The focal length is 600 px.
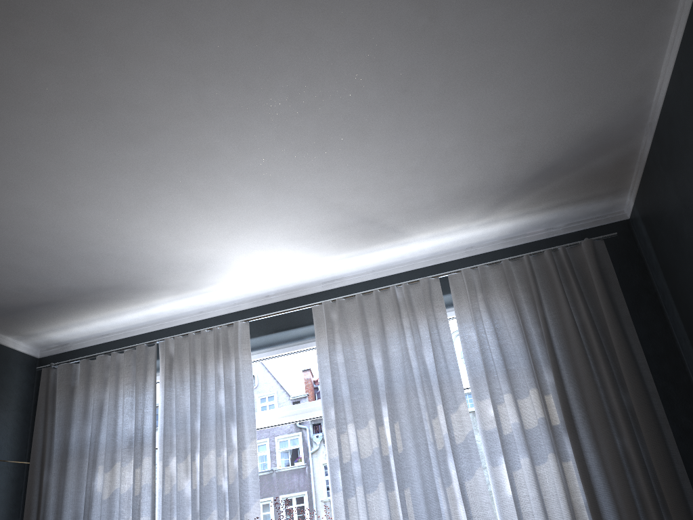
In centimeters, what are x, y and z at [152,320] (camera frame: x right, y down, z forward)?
(-140, 37, 433)

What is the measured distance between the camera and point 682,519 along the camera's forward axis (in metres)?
2.84

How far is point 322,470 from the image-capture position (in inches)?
151

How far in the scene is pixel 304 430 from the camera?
3.98 metres

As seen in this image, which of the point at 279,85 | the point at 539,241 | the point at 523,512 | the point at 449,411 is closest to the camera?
the point at 279,85

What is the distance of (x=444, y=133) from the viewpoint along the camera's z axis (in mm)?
2838

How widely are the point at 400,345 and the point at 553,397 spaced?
35.7 inches

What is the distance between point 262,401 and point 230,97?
7.67 ft

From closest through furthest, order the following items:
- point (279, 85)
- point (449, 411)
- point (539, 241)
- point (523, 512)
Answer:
point (279, 85), point (523, 512), point (449, 411), point (539, 241)

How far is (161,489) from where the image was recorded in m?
3.66

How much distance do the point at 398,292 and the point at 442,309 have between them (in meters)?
0.30

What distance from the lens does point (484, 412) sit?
3322 millimetres

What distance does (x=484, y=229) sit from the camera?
3.73 metres

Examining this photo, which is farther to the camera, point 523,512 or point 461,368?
point 461,368

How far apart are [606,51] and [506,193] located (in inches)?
40.4

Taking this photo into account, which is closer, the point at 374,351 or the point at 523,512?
the point at 523,512

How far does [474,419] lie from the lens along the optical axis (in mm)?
3707

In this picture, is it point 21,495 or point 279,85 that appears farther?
point 21,495

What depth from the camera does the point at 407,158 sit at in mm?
2981

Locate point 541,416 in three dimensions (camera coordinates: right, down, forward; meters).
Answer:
(1.06, 0.79, 3.25)

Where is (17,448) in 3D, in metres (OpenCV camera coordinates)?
(-2.29, 1.24, 4.16)

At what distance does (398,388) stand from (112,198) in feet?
6.19

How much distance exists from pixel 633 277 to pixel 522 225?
2.34 ft
